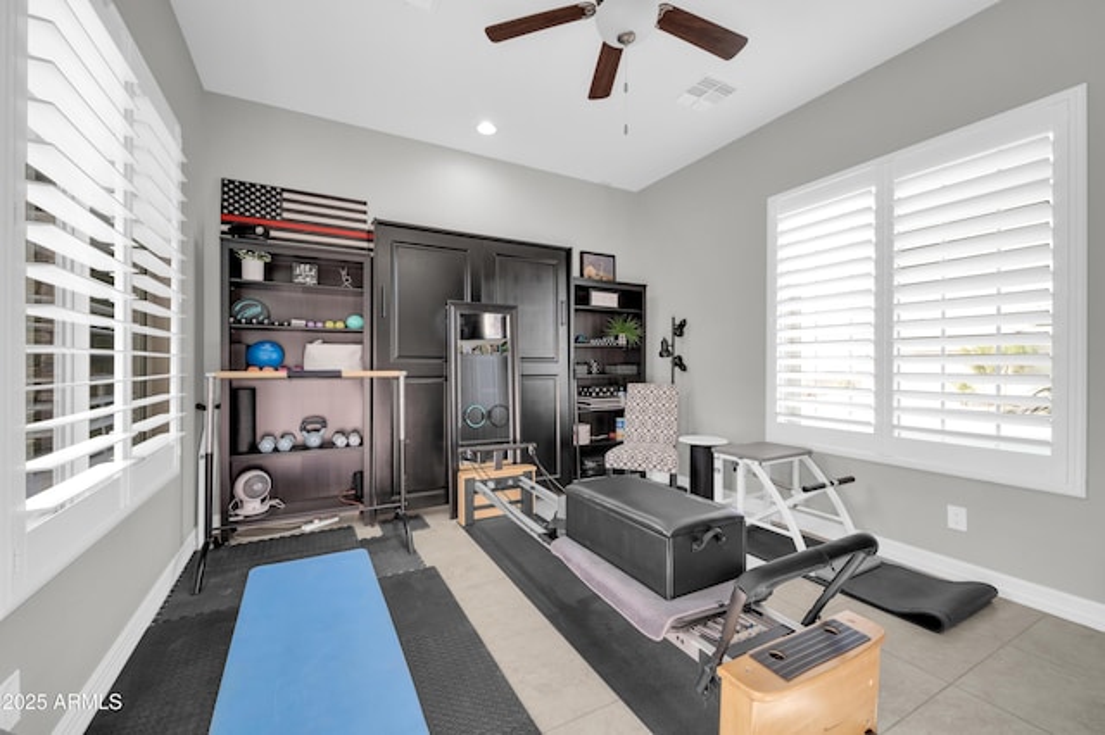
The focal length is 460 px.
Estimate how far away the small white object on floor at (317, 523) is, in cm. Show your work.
Endpoints: (298, 528), (339, 519)
Real size ~ 30.7 cm
Size in the image = sqrt((339 - 298)**2 + (528 - 519)**2) = 42 px
Distance = focal length * real size / size in the image = 460 * 30.7 / 42 = 336.2 cm
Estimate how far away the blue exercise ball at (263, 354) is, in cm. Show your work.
Endpoints: (245, 354), (285, 354)
Real size ~ 27.8 cm
Size in the image = 285 - 245 = 40 px
Distance = focal length * real size / size in the image = 460 * 27.8 / 40 = 319.7 cm
